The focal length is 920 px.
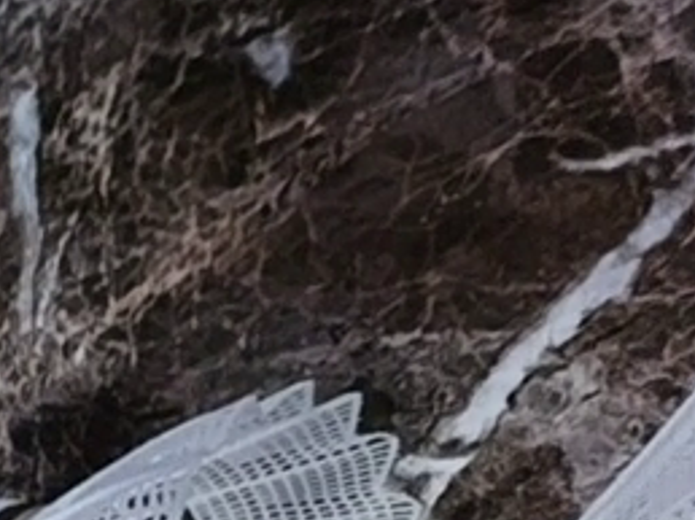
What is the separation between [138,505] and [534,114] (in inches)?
3.53

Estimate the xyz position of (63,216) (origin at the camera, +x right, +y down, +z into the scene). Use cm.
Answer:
(-4.8, -0.7, 15.0)

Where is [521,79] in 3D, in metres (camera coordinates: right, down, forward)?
(0.025, -0.025, 0.129)

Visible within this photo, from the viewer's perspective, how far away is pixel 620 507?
0.13m

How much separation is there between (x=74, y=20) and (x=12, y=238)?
0.130 feet

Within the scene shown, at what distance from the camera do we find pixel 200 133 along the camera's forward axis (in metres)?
0.14

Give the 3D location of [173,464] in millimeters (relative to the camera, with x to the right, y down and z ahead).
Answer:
(-28, 34, 150)

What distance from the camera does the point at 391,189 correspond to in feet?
0.45

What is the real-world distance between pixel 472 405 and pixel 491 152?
38 millimetres

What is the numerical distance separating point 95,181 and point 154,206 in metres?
0.01

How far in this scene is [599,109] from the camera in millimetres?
127

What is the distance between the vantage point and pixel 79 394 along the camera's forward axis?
0.15 metres

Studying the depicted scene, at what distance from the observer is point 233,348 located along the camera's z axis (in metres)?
0.15

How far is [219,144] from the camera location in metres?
0.14

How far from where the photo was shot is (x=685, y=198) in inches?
4.97

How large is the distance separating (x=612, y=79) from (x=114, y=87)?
78 millimetres

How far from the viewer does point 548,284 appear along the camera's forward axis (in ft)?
0.44

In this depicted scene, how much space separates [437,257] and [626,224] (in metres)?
0.03
